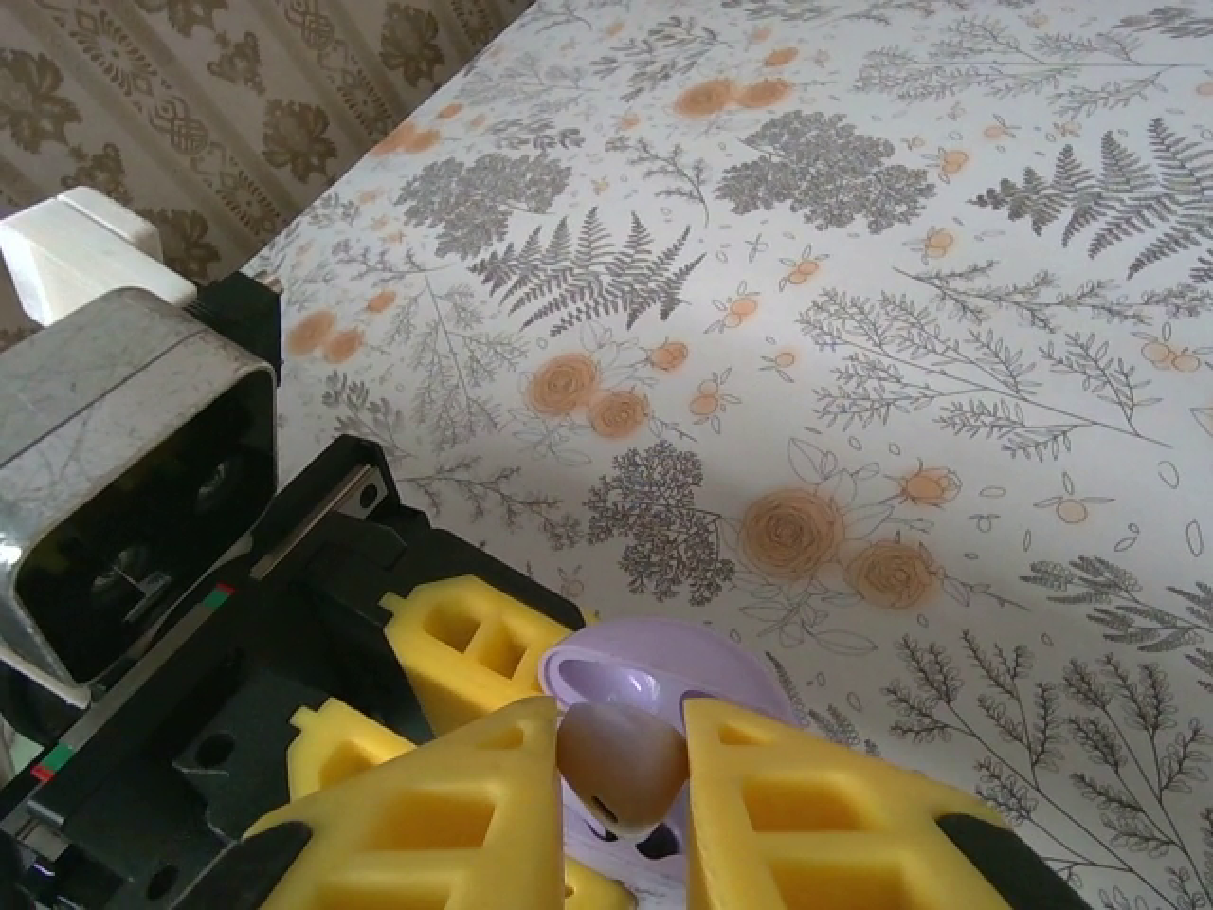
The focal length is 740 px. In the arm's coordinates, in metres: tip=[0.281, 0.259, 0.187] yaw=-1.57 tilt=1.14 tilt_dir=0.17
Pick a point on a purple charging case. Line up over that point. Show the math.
Purple charging case: at (651, 664)
Going straight down, the gripper lands at: (621, 736)
Offset right in the picture ≈ -0.003 m
Offset up in the picture ≈ 0.019 m
Picture right, in the arm's axes = (cos(yaw), sin(yaw)) = (cos(-1.57), sin(-1.57)) = (0.001, -1.000)
Picture up, in the arm's axes = (-sin(yaw), cos(yaw)) = (1.000, 0.001)
Move = offset right × picture right + offset up × picture up = -0.003 × (0.001, -1.000) + 0.019 × (1.000, 0.001) = (0.019, 0.003) m
Goal = tip + move = (0.281, 0.259) + (0.019, 0.003) = (0.300, 0.262) m
Distance to move = √(0.019² + 0.003²) = 0.019 m
Lined up to begin with (within 0.02 m)? 0.019 < 0.02, so yes
